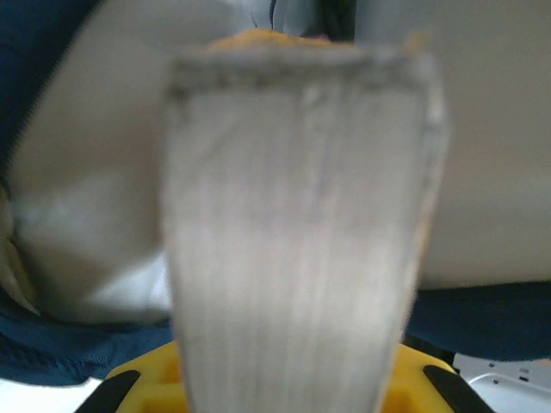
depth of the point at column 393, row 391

I'd say 5.7 centimeters.

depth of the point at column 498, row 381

I'd say 36.7 centimeters.

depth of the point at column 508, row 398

I'd say 35.6 centimeters.

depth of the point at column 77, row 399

I'd say 22.2 centimeters.

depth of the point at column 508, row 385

I'd say 36.0 centimeters.

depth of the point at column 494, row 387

I'd say 36.3 centimeters.

